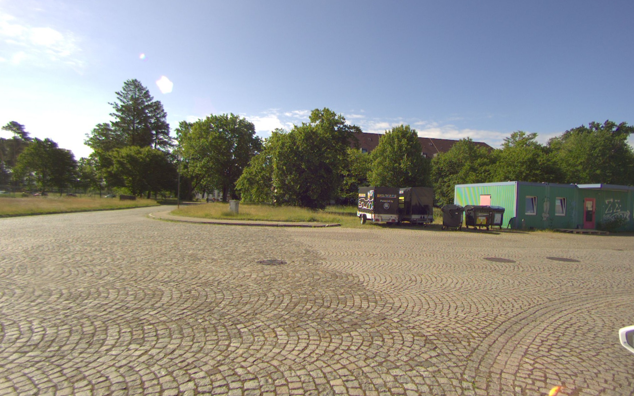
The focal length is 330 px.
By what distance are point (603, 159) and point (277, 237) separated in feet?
199

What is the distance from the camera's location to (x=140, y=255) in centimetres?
770

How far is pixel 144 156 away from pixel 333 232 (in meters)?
62.6

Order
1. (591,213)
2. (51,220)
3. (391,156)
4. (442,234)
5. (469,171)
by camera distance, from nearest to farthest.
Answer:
(442,234) < (51,220) < (591,213) < (391,156) < (469,171)

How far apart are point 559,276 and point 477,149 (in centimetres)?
6972

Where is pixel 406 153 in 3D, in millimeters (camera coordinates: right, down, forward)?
(13032, -6263, 47313)

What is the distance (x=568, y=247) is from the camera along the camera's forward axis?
12869mm

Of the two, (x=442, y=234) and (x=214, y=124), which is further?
(x=214, y=124)

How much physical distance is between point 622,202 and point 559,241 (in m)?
14.0

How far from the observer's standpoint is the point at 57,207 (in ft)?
89.2

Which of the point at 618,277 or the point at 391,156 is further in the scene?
the point at 391,156

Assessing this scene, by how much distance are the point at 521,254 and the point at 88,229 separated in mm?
15316

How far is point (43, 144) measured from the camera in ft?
211

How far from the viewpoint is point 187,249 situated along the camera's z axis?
8.87m

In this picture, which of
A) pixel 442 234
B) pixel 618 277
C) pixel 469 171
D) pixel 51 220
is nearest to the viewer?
pixel 618 277

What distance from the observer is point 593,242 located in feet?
47.9

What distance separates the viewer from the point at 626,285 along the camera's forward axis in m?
6.58

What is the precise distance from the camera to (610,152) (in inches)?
1902

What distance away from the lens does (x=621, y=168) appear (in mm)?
47157

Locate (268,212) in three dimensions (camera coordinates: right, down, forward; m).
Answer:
(-3.25, 0.91, 21.83)

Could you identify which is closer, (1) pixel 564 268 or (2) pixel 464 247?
(1) pixel 564 268

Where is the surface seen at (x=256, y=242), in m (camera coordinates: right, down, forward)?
(-1.93, 1.38, 10.48)

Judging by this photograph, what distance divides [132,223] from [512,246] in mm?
16443
